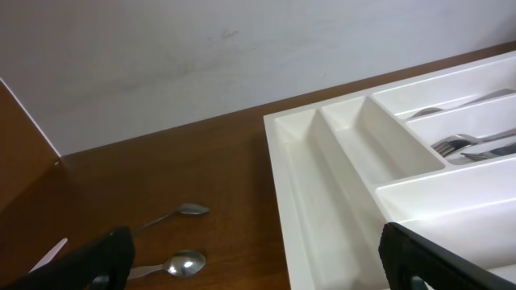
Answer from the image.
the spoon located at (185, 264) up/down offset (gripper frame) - Down: 0.169 m.
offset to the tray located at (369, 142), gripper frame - Right: 0.167 m, down: 0.096 m, forward: 0.284 m.
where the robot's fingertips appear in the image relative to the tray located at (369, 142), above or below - Below.
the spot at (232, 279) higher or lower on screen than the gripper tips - Lower.
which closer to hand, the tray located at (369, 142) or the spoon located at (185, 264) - The spoon.
